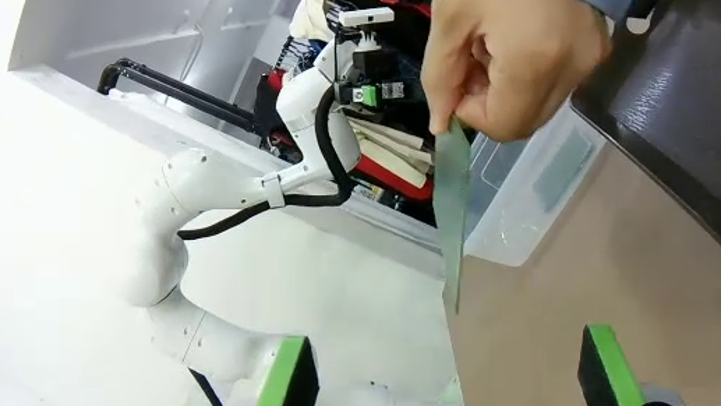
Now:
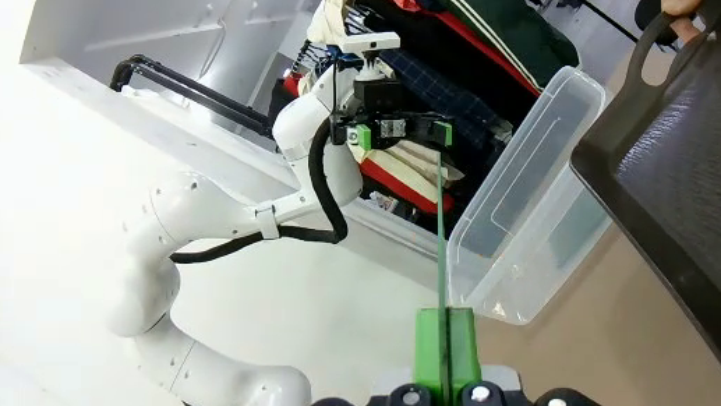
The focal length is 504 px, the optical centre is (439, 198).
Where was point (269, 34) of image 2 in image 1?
[245, 39]
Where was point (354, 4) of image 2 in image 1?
[335, 0]
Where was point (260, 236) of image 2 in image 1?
[266, 205]
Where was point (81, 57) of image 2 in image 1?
[66, 64]
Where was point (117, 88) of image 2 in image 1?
[105, 92]
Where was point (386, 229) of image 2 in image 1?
[374, 218]
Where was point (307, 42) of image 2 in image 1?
[290, 38]
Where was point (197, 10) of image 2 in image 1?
[175, 16]
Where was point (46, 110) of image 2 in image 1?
[36, 116]
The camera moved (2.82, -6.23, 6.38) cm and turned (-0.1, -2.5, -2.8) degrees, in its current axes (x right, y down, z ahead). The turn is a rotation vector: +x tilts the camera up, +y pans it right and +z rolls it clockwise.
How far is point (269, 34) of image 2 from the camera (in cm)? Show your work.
Same point in image 1: (245, 39)
Lens distortion: too large to triangulate
Depth: about 524.0 cm
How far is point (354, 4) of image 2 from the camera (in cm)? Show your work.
Same point in image 1: (335, 0)
Lens distortion: too large to triangulate
Depth: about 168.7 cm
